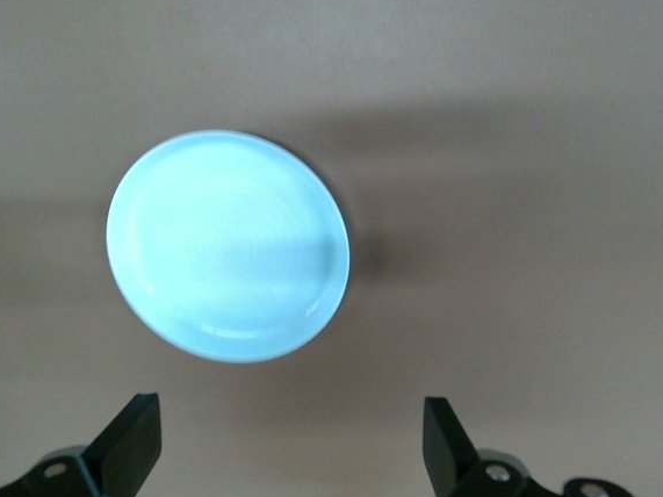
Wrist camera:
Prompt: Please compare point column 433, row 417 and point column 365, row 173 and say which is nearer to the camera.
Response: point column 433, row 417

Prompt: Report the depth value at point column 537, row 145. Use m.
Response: 0.311 m

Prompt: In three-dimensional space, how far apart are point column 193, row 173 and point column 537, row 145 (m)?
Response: 0.246 m

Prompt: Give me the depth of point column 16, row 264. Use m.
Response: 0.373 m

